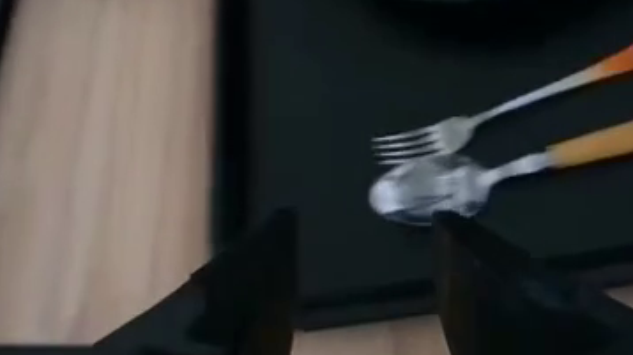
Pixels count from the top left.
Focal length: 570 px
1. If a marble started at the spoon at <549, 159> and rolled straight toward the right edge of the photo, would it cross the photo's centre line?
no
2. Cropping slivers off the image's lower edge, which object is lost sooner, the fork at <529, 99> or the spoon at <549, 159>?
the spoon
